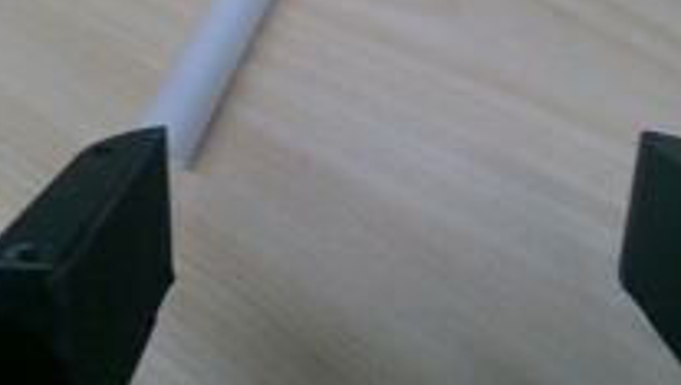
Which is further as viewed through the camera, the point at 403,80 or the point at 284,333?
the point at 403,80

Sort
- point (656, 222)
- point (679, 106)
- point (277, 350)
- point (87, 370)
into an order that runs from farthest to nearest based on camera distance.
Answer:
point (679, 106) > point (277, 350) > point (656, 222) > point (87, 370)

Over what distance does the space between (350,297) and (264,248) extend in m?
0.019

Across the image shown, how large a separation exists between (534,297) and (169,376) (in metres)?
0.067

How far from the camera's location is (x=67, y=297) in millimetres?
65

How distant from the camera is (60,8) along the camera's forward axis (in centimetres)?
16.2

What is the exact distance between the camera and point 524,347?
0.131 meters

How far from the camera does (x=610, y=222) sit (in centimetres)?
14.1

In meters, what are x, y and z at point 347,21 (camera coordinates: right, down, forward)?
(0.001, -0.039, 0.161)

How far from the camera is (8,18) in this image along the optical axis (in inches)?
6.33

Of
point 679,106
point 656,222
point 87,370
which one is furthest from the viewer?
point 679,106

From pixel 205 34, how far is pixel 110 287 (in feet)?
0.284

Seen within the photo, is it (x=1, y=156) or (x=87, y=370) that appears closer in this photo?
(x=87, y=370)

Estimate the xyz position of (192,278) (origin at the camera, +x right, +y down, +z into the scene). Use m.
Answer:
(-0.028, 0.016, 0.135)

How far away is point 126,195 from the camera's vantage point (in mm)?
78

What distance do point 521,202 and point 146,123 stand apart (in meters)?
0.075

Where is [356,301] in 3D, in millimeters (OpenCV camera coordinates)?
(3, 20, 134)

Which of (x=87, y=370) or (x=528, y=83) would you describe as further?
(x=528, y=83)

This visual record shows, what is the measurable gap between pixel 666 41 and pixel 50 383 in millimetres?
145

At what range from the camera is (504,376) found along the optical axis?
0.128 m

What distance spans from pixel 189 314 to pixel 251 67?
0.181 feet

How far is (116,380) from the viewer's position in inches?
3.10

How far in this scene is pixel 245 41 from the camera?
15.5 centimetres
